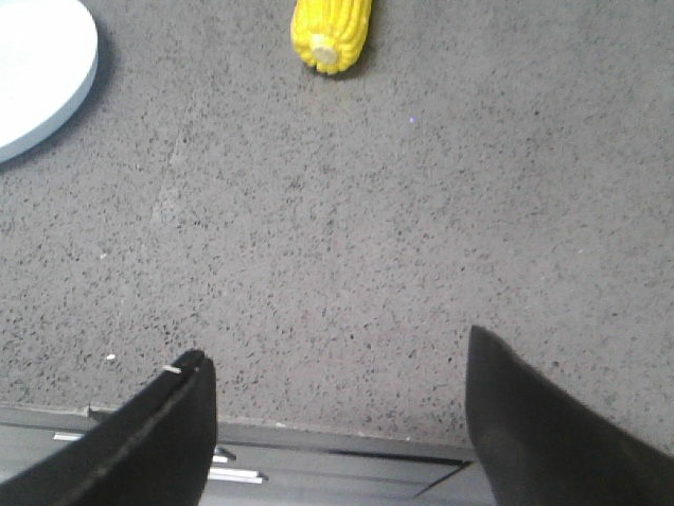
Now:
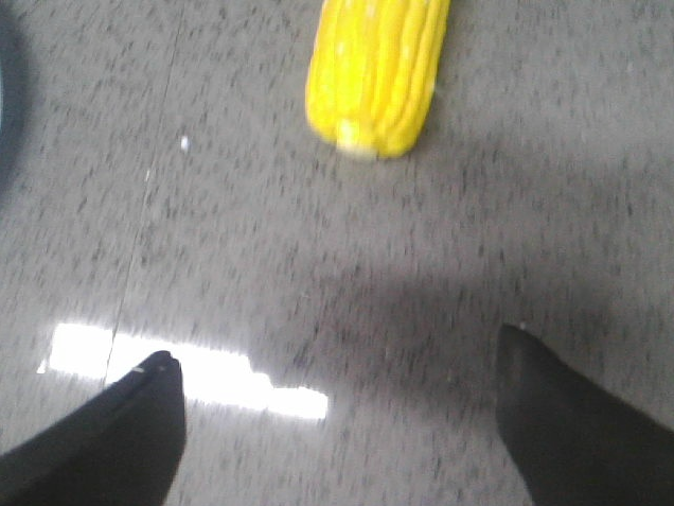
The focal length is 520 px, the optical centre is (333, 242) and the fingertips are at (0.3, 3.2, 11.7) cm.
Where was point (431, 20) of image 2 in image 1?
out of view
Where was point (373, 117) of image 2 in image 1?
[331, 24]
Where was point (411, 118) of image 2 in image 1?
[354, 30]
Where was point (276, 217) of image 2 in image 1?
[274, 113]
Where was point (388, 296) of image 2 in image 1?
[353, 147]
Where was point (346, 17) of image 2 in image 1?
out of view
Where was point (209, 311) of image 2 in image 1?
[230, 163]
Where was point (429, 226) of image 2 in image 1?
[376, 110]
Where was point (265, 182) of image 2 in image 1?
[266, 97]
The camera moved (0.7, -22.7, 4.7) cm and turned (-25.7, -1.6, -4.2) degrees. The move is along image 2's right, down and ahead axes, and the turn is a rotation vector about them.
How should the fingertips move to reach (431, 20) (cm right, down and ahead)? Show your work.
Same point in image 1: out of view, so can't triangulate
Depth by eye ≈ 20.7 cm
Right of the camera = (x − centre x) × depth / focal length = (431 − 333) × 20.7 / 520 = 3.9 cm
Down from the camera = (y − centre y) × depth / focal length = (20 − 242) × 20.7 / 520 = -8.8 cm
Offset = (right, down, depth) − fingertips = (3.9, -8.8, 20.7) − (0.3, 3.2, 11.7) = (3.6, -12.0, 9.0) cm
Between the fingers? no
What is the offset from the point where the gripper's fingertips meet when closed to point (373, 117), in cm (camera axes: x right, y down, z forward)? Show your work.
Same point in image 1: (331, 24)
Lens distortion: small
With the camera's turn undone = (331, 24) rotated by (25.7, 1.6, 4.2) degrees = (381, -343)
Parallax in y = -343 − 117 = -460 px
Pixels from centre = -343 − 242 = -585 px
Depth = (focal length × move down − pixels from centre × move ahead) / parallax = (520 × (-22.7) − (-585) × 4.7) / (-460) = (-11804 − (-2749.5)) / (-460) = -9054.5 / (-460) = 19.7 cm
Right of the camera = (x − centre x) × depth / focal length = (373 − 333) × 19.7 / 520 = 1.5 cm
Down from the camera = (y − centre y) × depth / focal length = (117 − 242) × 19.7 / 520 = -4.7 cm
Offset = (right, down, depth) − fingertips = (1.5, -4.7, 19.7) − (0.3, 3.2, 11.7) = (1.2, -7.9, 8.0) cm
Between the fingers? no
